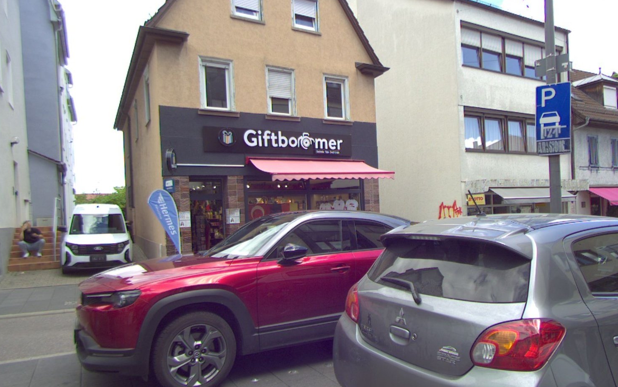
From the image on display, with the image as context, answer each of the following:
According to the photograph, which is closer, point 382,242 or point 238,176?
point 382,242

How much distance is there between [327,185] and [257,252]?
1224 cm

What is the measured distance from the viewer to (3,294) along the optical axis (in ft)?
28.1

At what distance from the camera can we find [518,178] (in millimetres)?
17215

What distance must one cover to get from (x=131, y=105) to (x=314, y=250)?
14.8 metres

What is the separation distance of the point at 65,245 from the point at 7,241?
2496 mm

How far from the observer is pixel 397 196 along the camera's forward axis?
20.3 meters

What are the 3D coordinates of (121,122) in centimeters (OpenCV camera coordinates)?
(-939, -341, 2129)

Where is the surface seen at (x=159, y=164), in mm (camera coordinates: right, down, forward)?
(-3996, -751, 11303)

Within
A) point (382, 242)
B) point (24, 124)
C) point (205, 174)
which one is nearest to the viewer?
point (382, 242)

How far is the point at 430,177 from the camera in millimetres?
18284

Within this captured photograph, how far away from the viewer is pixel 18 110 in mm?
16349

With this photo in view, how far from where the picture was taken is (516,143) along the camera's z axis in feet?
63.0

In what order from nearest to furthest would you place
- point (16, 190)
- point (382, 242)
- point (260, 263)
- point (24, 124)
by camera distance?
1. point (382, 242)
2. point (260, 263)
3. point (16, 190)
4. point (24, 124)

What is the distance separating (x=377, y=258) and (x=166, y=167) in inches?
378

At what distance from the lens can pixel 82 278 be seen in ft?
35.4

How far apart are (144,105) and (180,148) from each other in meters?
3.08

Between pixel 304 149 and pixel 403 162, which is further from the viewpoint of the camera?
pixel 403 162

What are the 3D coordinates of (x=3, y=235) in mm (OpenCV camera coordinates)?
(-8549, 1152, 11910)

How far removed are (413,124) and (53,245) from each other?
14.9 m

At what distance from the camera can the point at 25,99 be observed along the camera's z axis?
19.9 m

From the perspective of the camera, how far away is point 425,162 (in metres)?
18.5

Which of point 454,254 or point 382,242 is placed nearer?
point 454,254
